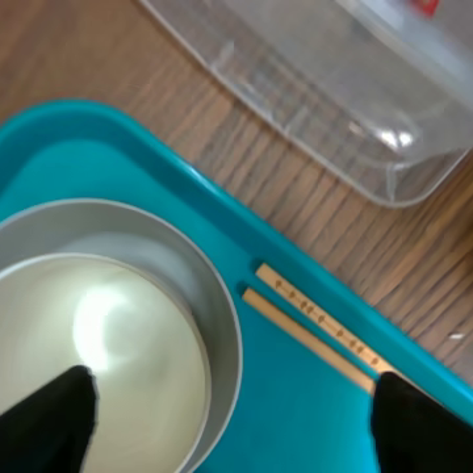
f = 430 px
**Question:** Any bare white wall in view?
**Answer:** No

